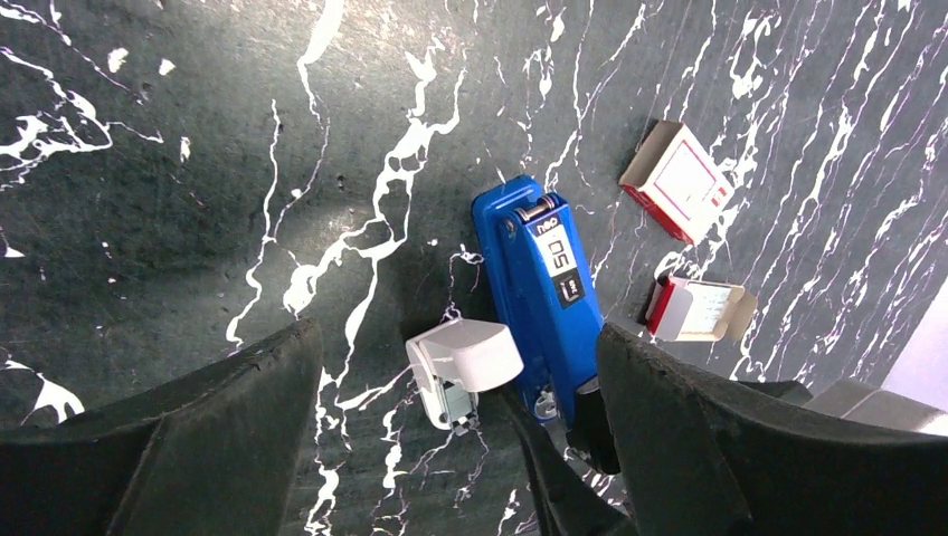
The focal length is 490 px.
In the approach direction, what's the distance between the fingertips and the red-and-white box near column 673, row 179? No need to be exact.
11 cm from the fingertips.
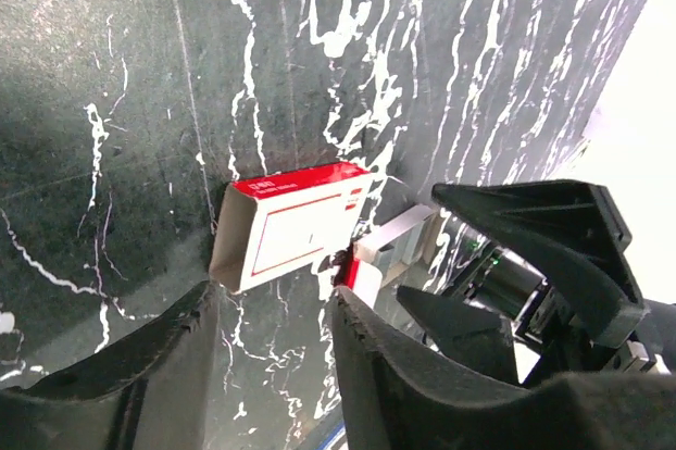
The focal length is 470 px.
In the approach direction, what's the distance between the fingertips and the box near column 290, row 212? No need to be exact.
3 cm from the fingertips.
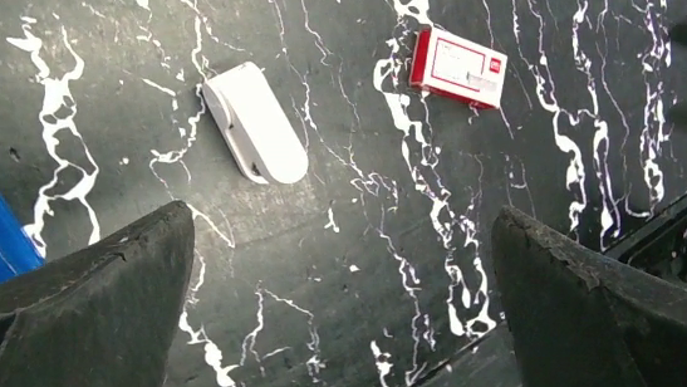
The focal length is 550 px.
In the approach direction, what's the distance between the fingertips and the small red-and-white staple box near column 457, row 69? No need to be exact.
19 cm from the fingertips.
